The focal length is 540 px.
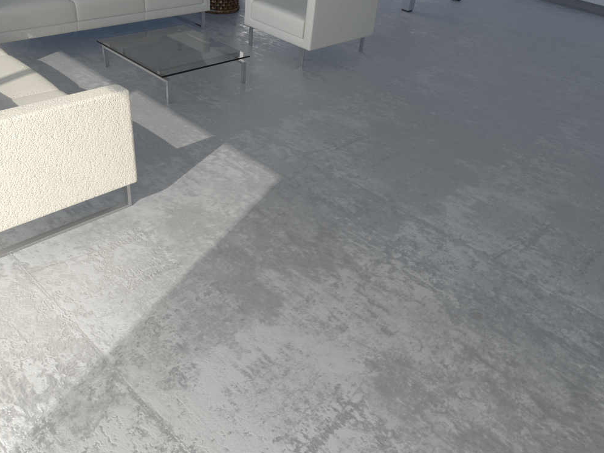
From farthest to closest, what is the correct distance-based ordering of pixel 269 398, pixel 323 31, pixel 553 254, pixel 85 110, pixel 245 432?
pixel 323 31, pixel 553 254, pixel 85 110, pixel 269 398, pixel 245 432

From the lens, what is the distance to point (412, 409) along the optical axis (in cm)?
178

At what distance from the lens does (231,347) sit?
6.27ft

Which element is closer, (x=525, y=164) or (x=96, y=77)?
(x=525, y=164)

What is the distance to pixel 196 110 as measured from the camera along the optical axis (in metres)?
3.42

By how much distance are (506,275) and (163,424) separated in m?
1.58

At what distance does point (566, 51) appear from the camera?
5.35 m

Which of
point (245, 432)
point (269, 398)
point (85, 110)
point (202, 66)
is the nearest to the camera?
point (245, 432)

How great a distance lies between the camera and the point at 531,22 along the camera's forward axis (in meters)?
6.15

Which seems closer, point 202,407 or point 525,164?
point 202,407

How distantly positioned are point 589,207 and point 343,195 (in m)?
1.36

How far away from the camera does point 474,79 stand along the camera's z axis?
4.42 meters

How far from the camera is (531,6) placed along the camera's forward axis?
678 cm

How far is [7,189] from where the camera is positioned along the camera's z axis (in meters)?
1.98

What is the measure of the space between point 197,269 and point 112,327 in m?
0.43

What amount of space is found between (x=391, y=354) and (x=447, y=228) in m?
0.91

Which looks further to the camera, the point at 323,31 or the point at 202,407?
the point at 323,31

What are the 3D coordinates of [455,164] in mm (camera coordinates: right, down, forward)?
(906, -364, 3188)

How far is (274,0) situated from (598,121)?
2616 millimetres

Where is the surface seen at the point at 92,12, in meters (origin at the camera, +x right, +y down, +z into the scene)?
(-1.53, -1.56, 3.92)

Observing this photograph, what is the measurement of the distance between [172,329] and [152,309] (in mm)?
127

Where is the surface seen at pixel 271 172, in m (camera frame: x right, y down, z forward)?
(-0.16, -0.29, 2.90)

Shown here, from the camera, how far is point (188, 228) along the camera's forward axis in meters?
2.43
